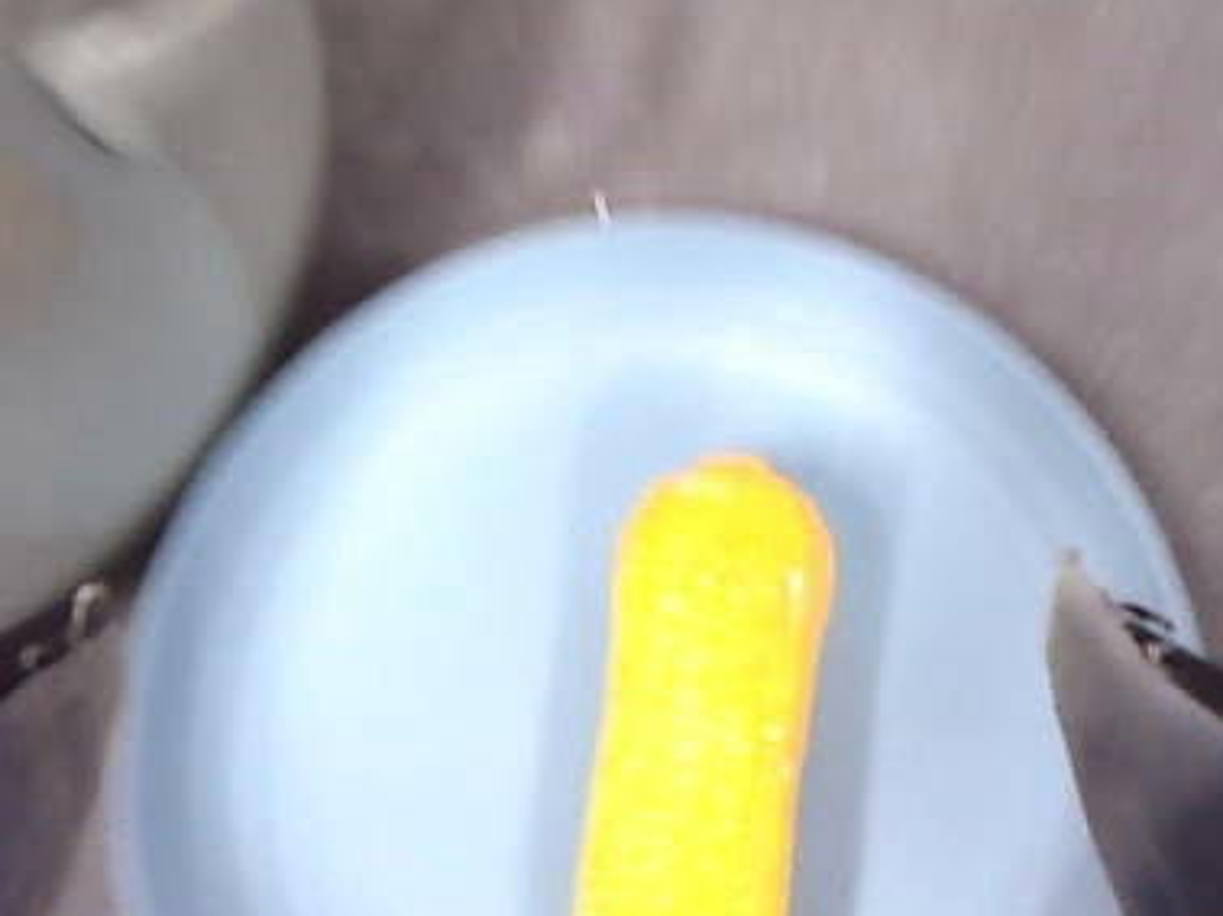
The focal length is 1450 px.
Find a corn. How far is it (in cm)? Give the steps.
Pixel: (723, 571)
Opposite edges: (596, 765), (798, 791)
Size in the image = √((798 - 596)² + (791 - 765)²) = 204 px
Physical size ≈ 3.5 cm
Distance from the camera = focal length · physical size / size in the image = 1450 · 3.5 / 204 = 24.9 cm
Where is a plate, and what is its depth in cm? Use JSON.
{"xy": [370, 610], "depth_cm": 30.0}
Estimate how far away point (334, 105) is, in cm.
35.6
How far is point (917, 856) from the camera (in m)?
0.27
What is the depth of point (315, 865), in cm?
28.2
